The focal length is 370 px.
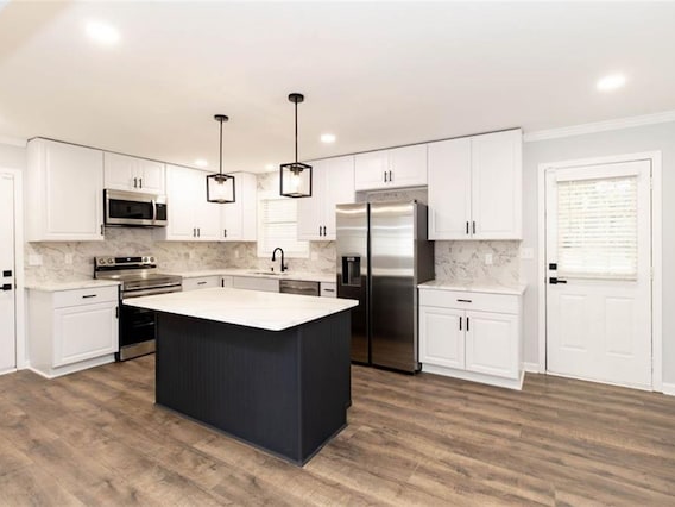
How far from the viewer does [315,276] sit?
4869 millimetres

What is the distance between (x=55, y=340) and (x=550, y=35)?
4832 mm

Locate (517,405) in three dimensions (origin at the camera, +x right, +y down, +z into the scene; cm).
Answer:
(149, 126, 308)

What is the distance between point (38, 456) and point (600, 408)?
4.07m

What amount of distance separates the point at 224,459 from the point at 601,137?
4163 millimetres

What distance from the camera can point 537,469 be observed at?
220cm

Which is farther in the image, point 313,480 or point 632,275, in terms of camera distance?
point 632,275

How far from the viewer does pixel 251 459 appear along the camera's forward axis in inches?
91.6

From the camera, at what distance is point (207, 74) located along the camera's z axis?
2.47m

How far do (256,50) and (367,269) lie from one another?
7.94 ft

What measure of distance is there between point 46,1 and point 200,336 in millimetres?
2077

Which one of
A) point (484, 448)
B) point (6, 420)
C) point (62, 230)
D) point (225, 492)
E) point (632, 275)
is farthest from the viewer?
point (62, 230)

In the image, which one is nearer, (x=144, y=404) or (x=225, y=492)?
(x=225, y=492)

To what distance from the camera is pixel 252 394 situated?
97.3 inches

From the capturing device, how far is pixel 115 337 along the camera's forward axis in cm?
425

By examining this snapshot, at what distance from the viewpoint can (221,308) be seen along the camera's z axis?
2437 millimetres

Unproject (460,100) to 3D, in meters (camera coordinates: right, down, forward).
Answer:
(0.97, -1.20, 2.92)

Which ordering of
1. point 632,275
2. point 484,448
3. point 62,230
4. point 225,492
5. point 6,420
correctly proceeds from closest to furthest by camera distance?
point 225,492 < point 484,448 < point 6,420 < point 632,275 < point 62,230

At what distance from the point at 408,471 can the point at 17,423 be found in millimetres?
2898

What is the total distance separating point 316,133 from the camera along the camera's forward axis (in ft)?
12.3

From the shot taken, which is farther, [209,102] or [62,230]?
[62,230]

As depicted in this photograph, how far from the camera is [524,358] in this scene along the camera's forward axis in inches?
153

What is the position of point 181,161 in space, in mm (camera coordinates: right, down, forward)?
(-2082, -1227, 4975)
